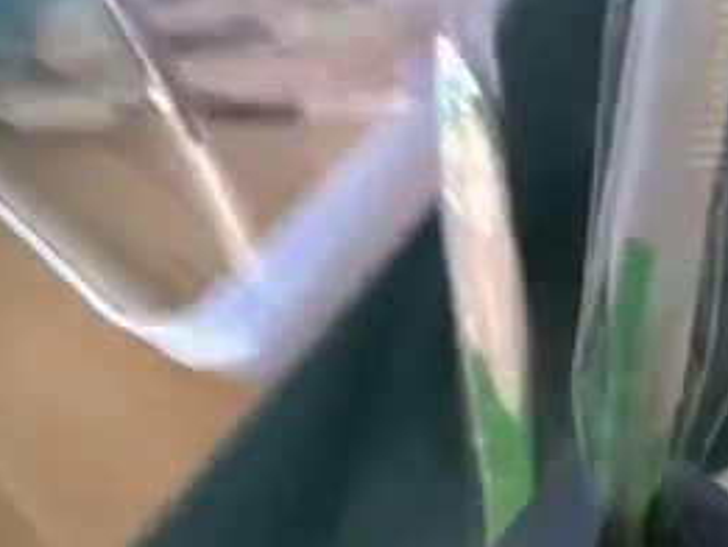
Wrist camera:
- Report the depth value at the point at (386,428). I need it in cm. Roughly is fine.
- About 21 cm
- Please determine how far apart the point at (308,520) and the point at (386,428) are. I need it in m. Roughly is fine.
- About 0.03 m
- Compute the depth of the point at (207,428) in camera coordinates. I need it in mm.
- About 246 mm
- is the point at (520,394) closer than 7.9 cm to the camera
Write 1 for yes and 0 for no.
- 0
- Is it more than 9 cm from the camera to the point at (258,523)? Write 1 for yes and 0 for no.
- 1
